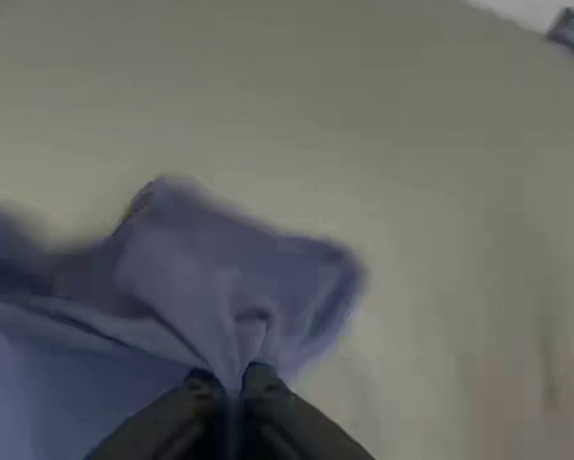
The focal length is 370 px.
(1) What's the depth to the spot at x=535, y=140? Round it. Reply in plain English.
Solution: The spot at x=535, y=140 has a depth from the camera of 18 in.
(2) Judge whether the spot at x=318, y=385 lies more than 20 in away from the camera.
Solution: no
(3) How far does the spot at x=256, y=286 lie from the point of view of this shot? Round it. Reply in plain English.
Solution: Measured from the camera, the spot at x=256, y=286 is 9 in away.
(4) Hey, which is nearer the camera, the spot at x=17, y=417 or the spot at x=297, y=230? Reply in plain English.
Solution: Comparing the spot at x=17, y=417 with the spot at x=297, y=230, the nearer to the camera is the spot at x=17, y=417.
